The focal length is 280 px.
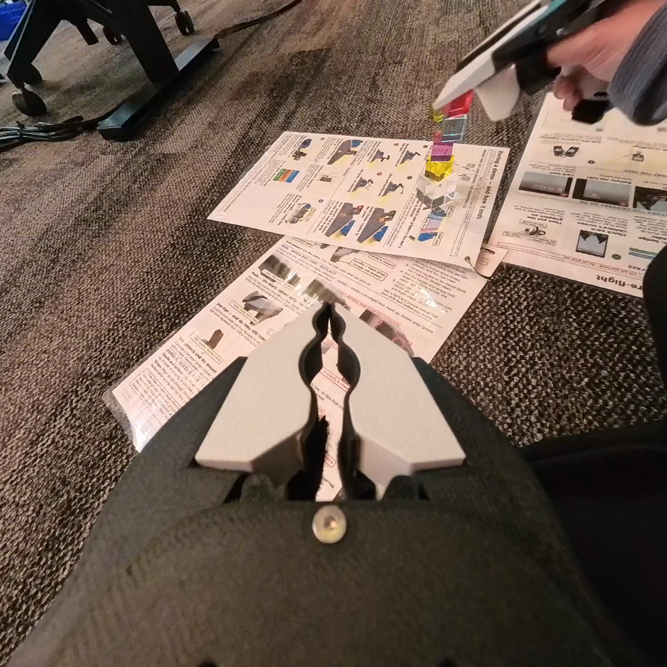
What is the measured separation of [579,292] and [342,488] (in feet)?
1.082

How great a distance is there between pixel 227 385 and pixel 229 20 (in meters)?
1.671

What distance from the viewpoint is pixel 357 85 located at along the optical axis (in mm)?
652

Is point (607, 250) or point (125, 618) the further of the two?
point (607, 250)

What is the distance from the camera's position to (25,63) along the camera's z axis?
848 mm

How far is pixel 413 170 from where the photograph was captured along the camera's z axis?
18.26 inches

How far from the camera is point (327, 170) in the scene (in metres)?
0.501

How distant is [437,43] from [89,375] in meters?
1.019

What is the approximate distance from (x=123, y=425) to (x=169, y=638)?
357 millimetres

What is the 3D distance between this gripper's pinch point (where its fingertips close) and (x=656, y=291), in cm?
31.8

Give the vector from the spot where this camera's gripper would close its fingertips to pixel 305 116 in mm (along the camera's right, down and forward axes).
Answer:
(-61, -462, 463)

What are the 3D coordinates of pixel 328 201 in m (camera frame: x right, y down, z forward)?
(-0.008, -0.216, 0.458)

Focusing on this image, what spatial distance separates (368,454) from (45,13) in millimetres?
1588

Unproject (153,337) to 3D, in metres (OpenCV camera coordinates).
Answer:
(-0.240, 0.005, 0.374)

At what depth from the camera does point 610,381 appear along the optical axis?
26.2cm

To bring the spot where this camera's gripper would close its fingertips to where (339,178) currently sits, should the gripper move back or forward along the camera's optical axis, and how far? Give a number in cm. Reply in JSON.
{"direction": "forward", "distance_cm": 33.1}

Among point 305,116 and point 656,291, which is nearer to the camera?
point 656,291

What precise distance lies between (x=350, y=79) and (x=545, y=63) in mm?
589

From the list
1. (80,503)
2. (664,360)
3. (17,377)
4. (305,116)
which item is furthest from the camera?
(305,116)

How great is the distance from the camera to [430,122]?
52.6cm

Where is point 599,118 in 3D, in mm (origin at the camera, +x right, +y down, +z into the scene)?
(282, -227, 296)

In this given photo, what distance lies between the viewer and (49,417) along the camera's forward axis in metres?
0.337

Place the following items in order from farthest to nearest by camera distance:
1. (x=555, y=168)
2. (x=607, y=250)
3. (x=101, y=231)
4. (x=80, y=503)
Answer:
(x=101, y=231)
(x=555, y=168)
(x=607, y=250)
(x=80, y=503)

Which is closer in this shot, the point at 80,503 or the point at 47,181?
the point at 80,503

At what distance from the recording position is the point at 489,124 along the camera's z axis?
0.493m

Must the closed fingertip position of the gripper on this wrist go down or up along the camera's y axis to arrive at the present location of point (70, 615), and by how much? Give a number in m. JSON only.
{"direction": "down", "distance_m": 0.059}

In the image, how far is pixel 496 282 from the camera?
1.095ft
